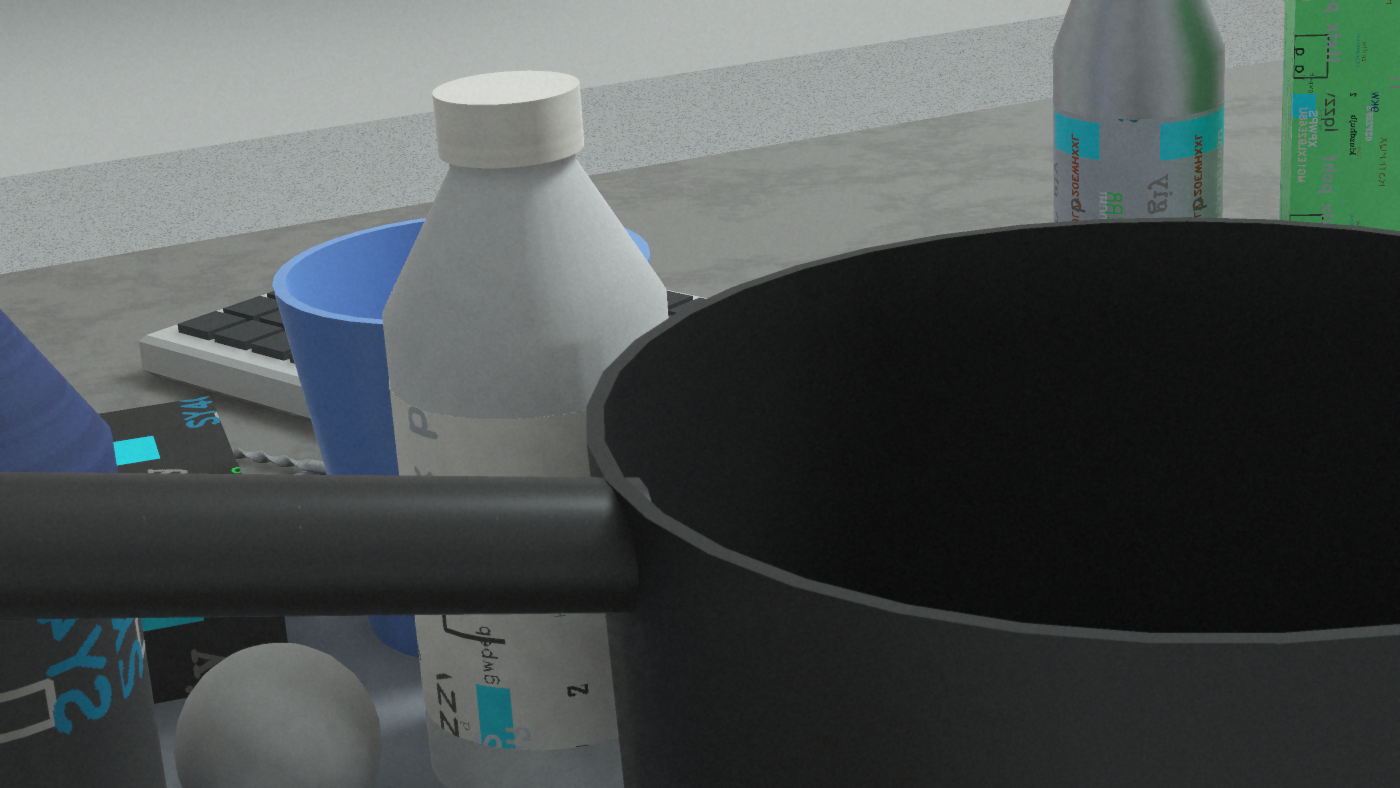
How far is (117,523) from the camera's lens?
34.9cm

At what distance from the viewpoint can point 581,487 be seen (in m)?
0.377

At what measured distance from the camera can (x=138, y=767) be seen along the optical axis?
0.441m

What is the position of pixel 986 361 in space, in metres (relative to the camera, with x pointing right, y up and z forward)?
(0.060, 0.007, 0.504)

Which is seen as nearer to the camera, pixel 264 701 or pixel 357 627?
pixel 264 701

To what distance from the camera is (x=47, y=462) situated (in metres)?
0.413

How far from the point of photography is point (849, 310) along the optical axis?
489mm

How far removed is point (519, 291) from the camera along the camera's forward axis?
1.567 feet

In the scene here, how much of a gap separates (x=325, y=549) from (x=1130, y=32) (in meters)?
0.378

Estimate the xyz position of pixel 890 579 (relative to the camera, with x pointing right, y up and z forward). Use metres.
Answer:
(0.041, -0.040, 0.512)

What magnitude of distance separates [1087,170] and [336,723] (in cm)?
30.1

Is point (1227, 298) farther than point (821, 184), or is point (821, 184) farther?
point (821, 184)

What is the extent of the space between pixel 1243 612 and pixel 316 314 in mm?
218

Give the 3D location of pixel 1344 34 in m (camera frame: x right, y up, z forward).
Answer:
(0.174, 0.097, 0.647)

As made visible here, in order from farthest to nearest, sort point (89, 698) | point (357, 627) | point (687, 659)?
1. point (357, 627)
2. point (89, 698)
3. point (687, 659)

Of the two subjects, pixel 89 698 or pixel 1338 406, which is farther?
pixel 1338 406

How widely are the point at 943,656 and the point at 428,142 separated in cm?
476.9

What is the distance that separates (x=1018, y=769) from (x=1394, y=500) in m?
0.196

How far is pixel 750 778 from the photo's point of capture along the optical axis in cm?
36.0

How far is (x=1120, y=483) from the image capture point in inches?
20.30

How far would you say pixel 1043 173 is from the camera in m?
0.973

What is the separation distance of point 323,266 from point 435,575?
249mm

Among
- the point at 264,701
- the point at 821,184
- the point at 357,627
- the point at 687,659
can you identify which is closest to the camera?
the point at 687,659
